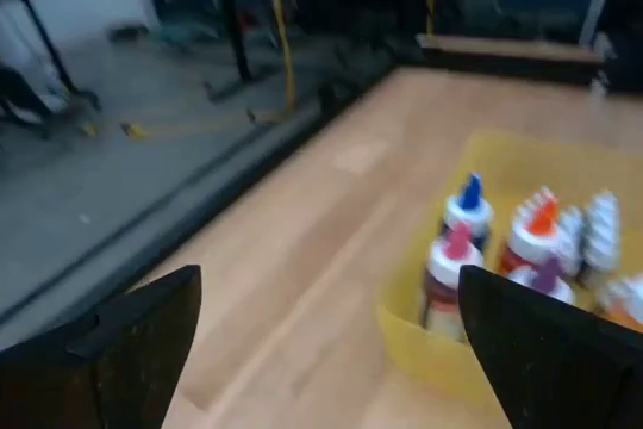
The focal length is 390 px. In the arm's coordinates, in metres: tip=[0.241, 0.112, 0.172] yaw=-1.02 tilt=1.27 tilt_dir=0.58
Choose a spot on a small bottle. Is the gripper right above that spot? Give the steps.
Small bottle: pixel (468, 209)
Going straight down, the gripper lands: below the image
Offset right in the image ≈ 0.097 m
Offset up in the image ≈ 0.132 m
Image right, in the arm's axes = (cos(yaw), sin(yaw)) = (cos(-1.02), sin(-1.02)) = (0.523, -0.852)
Image up, in the arm's axes = (-sin(yaw), cos(yaw)) = (0.852, 0.523)
Move = offset right × image right + offset up × image up = 0.097 × (0.523, -0.852) + 0.132 × (0.852, 0.523) = (0.163, -0.014) m
Goal = tip + move = (0.241, 0.112) + (0.163, -0.014) = (0.404, 0.098) m
Distance to move = √(0.163² + (-0.014)²) = 0.164 m
Lined up (within 0.02 m)? 0.164 ≥ 0.02, so no
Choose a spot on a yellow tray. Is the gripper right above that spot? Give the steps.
Yellow tray: pixel (519, 162)
Going straight down, the gripper lands: below the image
Offset right in the image ≈ 0.207 m
Offset up in the image ≈ 0.273 m
Image right, in the arm's axes = (cos(yaw), sin(yaw)) = (cos(-1.02), sin(-1.02)) = (0.523, -0.852)
Image up, in the arm's axes = (-sin(yaw), cos(yaw)) = (0.852, 0.523)
Move = offset right × image right + offset up × image up = 0.207 × (0.523, -0.852) + 0.273 × (0.852, 0.523) = (0.341, -0.034) m
Goal = tip + move = (0.241, 0.112) + (0.341, -0.034) = (0.582, 0.078) m
Distance to move = √(0.341² + (-0.034)²) = 0.343 m
Lined up (within 0.02 m)? 0.343 ≥ 0.02, so no
